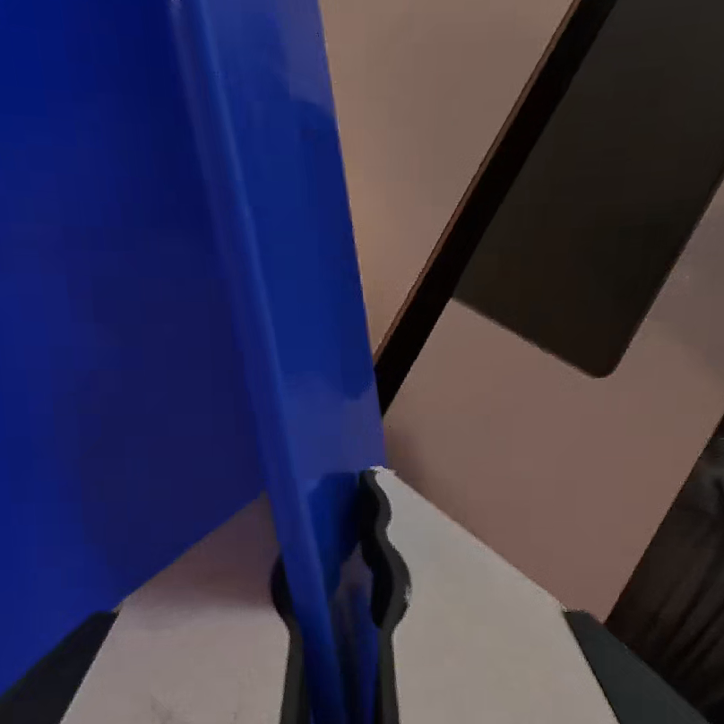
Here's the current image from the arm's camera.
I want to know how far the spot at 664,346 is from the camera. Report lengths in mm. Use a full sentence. From the viewpoint of this photo, the spot at 664,346 is 404 millimeters away.
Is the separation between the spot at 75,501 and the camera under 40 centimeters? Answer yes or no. Yes
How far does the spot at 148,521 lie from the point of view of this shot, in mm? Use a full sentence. The spot at 148,521 lies at roughly 205 millimeters from the camera.
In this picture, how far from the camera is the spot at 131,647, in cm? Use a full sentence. Relative to the camera, the spot at 131,647 sits at a depth of 8.2 centimeters.
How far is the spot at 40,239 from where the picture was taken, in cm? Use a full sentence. In this image, the depth of the spot at 40,239 is roughly 21.0 centimeters.
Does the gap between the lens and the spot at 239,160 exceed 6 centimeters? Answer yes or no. Yes
